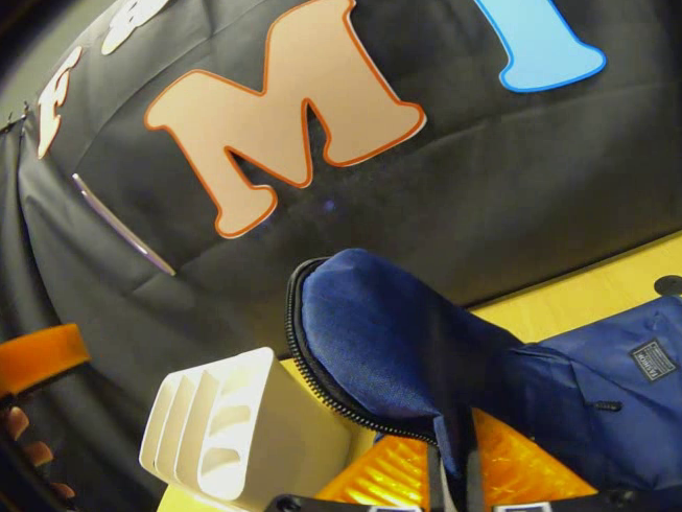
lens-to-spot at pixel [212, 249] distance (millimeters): 606
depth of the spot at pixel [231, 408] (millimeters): 373
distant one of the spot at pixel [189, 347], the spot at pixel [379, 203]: spot at pixel [189, 347]
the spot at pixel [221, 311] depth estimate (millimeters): 706
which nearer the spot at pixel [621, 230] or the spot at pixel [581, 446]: spot at pixel [581, 446]
